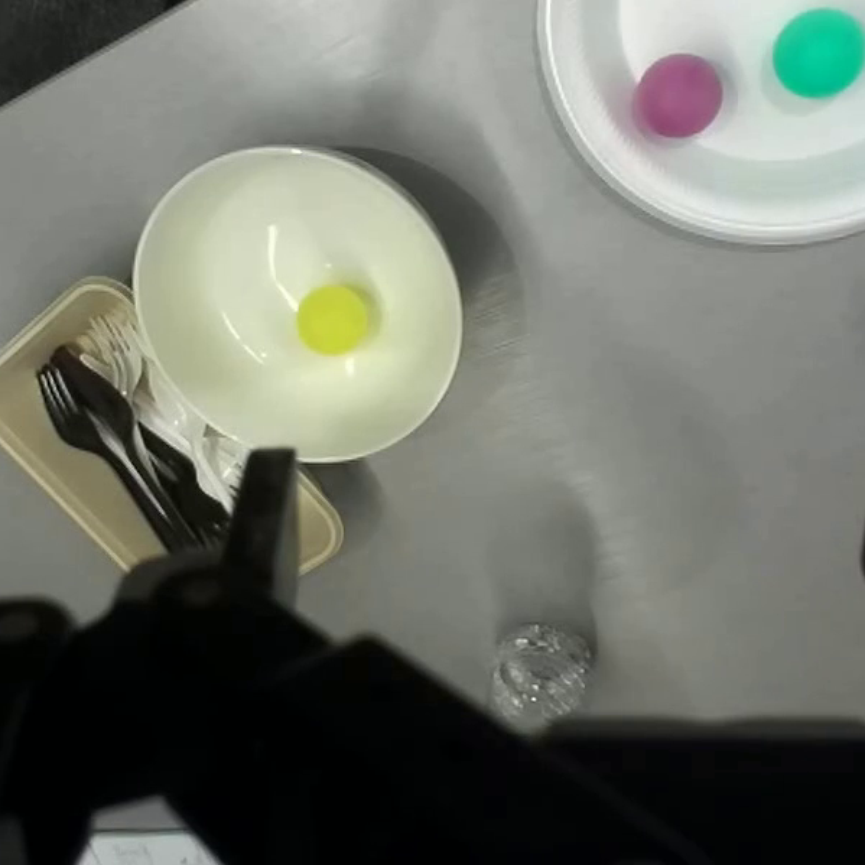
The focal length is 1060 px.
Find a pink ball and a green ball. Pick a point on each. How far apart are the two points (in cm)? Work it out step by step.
Pink ball: at (679, 96), depth ≈ 49.6 cm
Green ball: at (819, 54), depth ≈ 47.2 cm
Gap across the image ≈ 5.7 cm
Depth gap = 49.6 - 47.2 = 2.4 cm
Distance = √(gap across the image² + depth gap²) = √(5.7² + 2.4²) = 6.2 cm
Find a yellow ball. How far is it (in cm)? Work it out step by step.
Pixel: (332, 319)
Edge pixels: (296, 320), (373, 320)
Size in the image = 373 - 296 = 77 px
Real size ≈ 4.2 cm
Depth = focal length · real size / size in the image = 1060 · 4.2 / 77 = 57.8 cm
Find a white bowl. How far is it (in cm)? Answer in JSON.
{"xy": [210, 275], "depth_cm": 59.4}
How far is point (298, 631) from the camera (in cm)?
10.7
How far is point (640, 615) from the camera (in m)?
0.66
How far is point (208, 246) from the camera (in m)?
0.58
